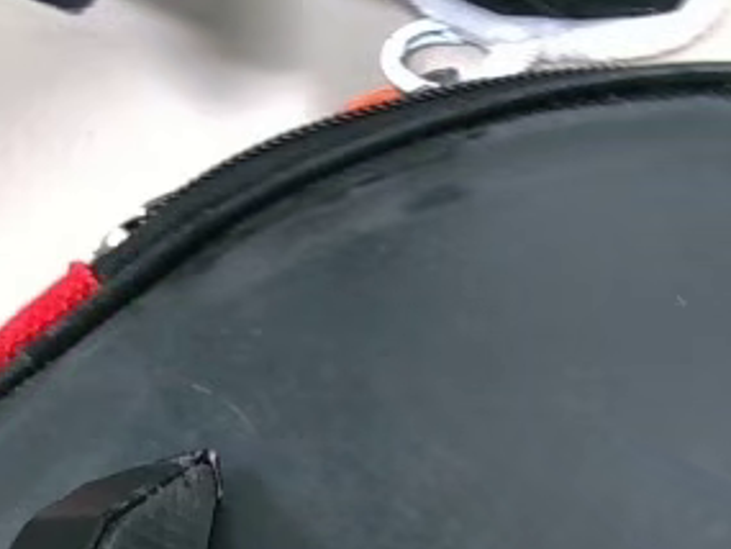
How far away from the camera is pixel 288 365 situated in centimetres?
11.1

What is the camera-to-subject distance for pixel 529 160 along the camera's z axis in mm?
126

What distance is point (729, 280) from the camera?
0.379ft

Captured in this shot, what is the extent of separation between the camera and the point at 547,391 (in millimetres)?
108

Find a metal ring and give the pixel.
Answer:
(429, 47)

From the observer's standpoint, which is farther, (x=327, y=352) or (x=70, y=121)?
(x=70, y=121)

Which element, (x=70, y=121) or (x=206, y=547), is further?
(x=70, y=121)

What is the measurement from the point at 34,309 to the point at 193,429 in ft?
0.08

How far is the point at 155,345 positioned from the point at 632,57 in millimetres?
83

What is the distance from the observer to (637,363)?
11.0cm

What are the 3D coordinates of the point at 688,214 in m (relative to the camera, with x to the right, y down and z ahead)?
(0.039, -0.007, 0.121)

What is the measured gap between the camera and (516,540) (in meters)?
0.10

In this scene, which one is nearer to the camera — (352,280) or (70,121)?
(352,280)

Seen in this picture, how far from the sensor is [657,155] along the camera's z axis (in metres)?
0.13

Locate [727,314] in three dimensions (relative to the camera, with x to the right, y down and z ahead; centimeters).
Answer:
(4.1, 0.5, 11.3)

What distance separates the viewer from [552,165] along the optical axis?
0.12 metres

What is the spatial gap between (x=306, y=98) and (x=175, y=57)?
25mm
